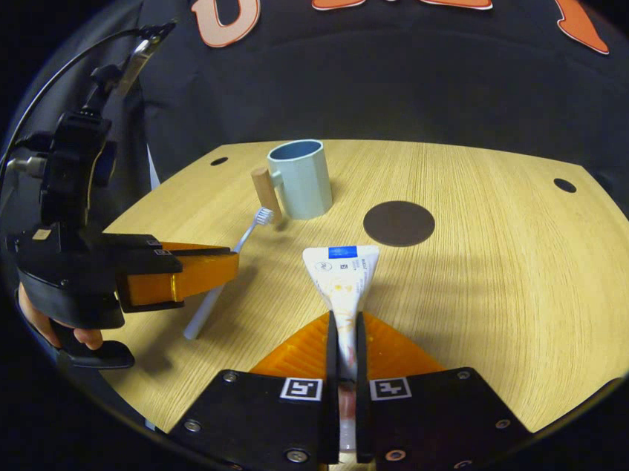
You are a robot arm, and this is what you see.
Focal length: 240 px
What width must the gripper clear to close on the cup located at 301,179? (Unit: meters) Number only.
0.101

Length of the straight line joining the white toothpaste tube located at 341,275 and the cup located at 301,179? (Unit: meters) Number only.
0.202

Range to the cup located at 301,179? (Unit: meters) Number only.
0.315

